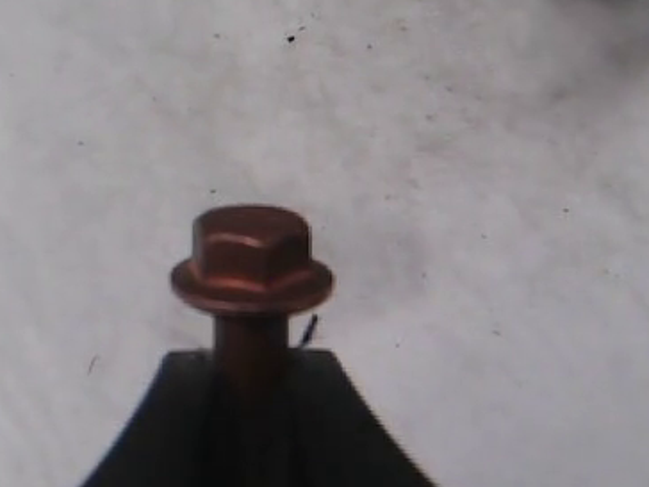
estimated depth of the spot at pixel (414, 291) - 11.2 inches
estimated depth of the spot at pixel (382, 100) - 11.7 inches
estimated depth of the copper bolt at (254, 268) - 4.0 inches
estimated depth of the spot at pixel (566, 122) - 12.2 inches
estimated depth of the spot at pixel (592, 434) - 11.3 inches
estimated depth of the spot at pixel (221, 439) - 4.2 inches
